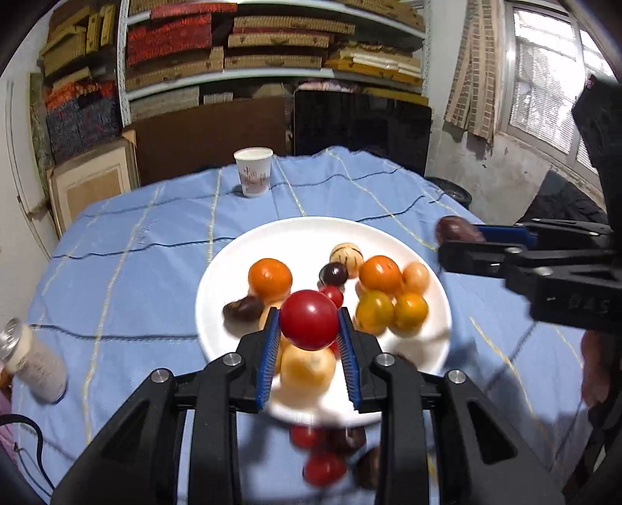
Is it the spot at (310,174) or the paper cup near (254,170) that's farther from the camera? the spot at (310,174)
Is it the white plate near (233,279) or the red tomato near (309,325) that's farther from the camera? the white plate
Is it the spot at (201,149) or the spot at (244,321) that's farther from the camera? the spot at (201,149)
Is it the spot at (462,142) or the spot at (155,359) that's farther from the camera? the spot at (462,142)
